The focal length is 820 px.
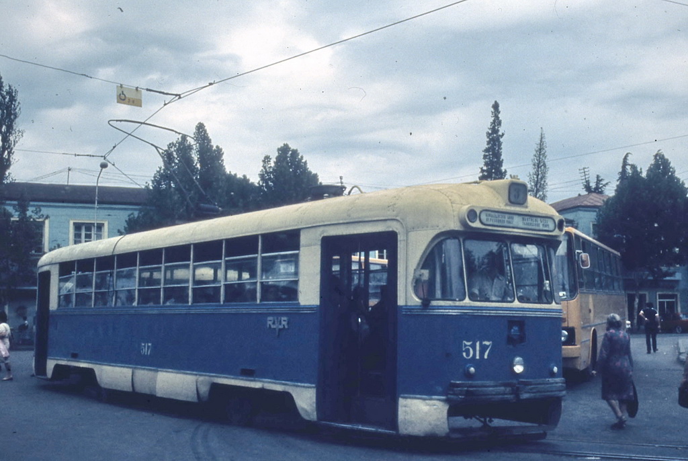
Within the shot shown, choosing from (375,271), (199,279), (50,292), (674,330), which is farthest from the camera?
(674,330)

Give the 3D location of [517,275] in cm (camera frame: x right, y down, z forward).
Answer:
(195, 50, 927)

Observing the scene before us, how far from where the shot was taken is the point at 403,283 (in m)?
8.88

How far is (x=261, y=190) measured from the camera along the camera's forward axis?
143ft

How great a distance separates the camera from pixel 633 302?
61062mm

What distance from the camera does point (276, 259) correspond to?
34.5 feet

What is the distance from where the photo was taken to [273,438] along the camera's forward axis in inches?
395

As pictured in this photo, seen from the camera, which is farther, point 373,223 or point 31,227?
point 31,227

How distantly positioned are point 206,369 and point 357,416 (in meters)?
2.85

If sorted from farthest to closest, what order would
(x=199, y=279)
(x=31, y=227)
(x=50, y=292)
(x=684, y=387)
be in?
(x=31, y=227) > (x=50, y=292) > (x=199, y=279) > (x=684, y=387)

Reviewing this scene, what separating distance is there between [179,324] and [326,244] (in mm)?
3641

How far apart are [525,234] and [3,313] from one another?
14333 millimetres

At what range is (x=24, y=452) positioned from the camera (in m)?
9.04

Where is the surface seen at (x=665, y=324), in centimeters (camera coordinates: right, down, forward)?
(1980, 581, 5072)

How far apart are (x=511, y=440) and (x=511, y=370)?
1.17m

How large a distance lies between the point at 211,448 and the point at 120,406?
5260 millimetres

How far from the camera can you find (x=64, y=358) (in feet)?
52.9

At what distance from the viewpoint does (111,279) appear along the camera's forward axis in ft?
48.2

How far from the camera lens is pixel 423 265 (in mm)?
8805

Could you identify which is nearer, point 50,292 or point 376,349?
point 376,349

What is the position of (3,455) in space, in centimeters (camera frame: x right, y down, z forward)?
(-367, 242, 885)

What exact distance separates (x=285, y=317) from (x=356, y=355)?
1.04 meters

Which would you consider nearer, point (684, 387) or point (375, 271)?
point (684, 387)
